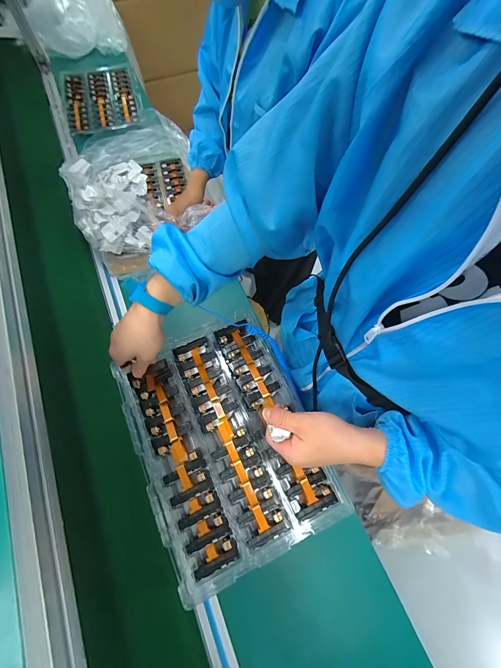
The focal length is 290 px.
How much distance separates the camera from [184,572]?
42.3 centimetres

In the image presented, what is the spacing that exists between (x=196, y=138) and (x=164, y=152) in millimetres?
252

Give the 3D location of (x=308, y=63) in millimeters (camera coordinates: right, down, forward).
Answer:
(85, -395, 426)

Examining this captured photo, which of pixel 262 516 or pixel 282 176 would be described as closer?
pixel 282 176

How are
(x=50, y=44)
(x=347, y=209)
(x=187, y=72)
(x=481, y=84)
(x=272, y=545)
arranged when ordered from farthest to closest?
(x=187, y=72)
(x=50, y=44)
(x=272, y=545)
(x=347, y=209)
(x=481, y=84)

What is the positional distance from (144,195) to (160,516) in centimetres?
81.0

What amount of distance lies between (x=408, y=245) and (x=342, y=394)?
26.5cm

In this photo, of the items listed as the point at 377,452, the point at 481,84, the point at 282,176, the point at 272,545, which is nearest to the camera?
the point at 481,84

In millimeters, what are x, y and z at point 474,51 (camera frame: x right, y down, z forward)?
(130, -164, 170)

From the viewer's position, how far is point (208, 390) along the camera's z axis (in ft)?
1.69

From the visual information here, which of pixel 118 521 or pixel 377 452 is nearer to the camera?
pixel 377 452

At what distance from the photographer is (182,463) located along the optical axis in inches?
18.43

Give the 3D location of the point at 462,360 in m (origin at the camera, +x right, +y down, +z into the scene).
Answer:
(0.176, 0.022, 0.243)

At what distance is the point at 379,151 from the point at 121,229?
0.72m

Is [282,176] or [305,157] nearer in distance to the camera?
[305,157]

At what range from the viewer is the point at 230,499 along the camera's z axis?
0.45 metres

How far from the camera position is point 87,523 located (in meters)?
0.66

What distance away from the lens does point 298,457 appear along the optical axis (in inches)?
14.82

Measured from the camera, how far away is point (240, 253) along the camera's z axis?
1.359 ft

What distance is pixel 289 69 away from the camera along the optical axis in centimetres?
45.4

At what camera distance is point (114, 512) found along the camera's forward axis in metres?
0.70

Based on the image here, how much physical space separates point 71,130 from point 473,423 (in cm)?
133.8

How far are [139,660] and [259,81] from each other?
108.3 centimetres
